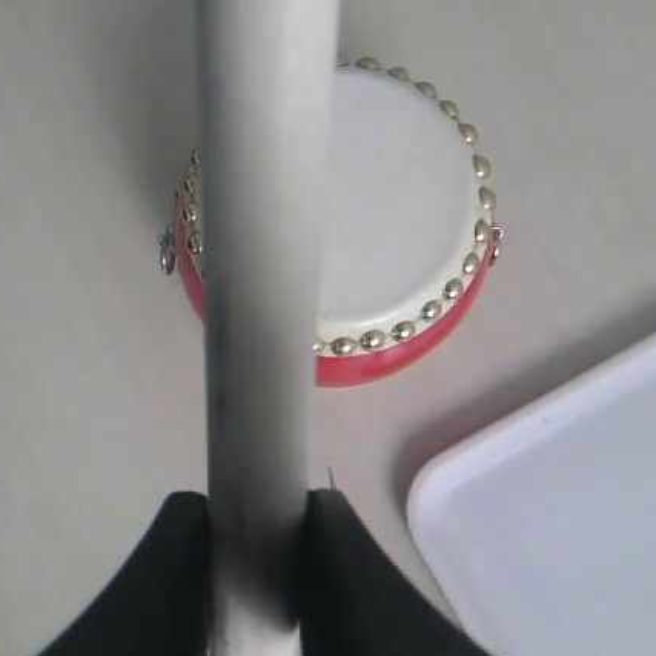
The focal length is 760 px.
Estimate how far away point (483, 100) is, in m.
0.409
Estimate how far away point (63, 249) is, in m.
0.409
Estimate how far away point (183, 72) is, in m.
0.423
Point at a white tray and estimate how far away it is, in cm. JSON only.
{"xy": [576, 530], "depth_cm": 36.8}
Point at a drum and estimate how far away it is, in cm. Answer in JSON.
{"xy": [412, 238], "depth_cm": 29.0}
